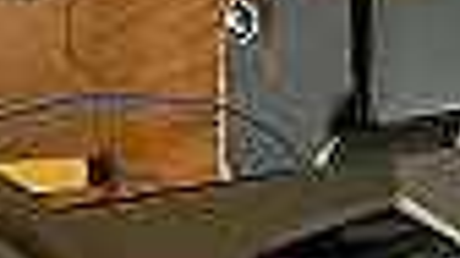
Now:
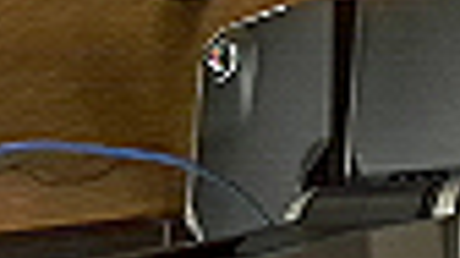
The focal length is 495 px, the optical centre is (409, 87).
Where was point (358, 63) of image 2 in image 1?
[376, 13]
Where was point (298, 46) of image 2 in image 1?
[316, 1]
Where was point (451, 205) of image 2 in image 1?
out of view
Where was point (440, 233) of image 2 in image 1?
out of view
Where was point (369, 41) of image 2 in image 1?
out of view
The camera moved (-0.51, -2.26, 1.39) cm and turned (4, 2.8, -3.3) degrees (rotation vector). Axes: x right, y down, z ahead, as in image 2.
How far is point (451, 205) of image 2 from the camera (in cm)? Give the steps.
In image 1: out of view, so can't triangulate
Depth ~ 37.8 cm
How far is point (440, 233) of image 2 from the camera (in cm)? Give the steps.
In image 1: out of view, so can't triangulate
Depth ~ 36.0 cm
